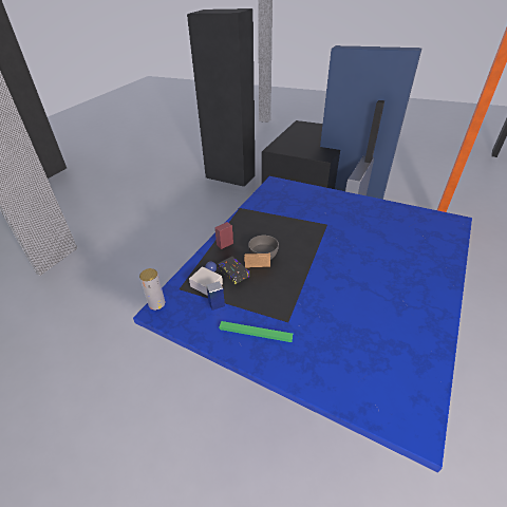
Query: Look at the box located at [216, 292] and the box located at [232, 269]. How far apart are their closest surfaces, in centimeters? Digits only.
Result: 7.3
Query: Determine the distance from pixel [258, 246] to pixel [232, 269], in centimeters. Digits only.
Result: 16.6
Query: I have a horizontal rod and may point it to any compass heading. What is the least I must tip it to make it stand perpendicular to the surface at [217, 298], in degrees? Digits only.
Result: 1
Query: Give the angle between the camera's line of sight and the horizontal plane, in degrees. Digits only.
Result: 40
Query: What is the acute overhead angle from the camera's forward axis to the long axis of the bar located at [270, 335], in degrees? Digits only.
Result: 78
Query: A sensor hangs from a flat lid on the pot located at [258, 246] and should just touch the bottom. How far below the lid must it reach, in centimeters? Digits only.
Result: 3.5
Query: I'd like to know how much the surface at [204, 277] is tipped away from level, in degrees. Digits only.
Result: 0
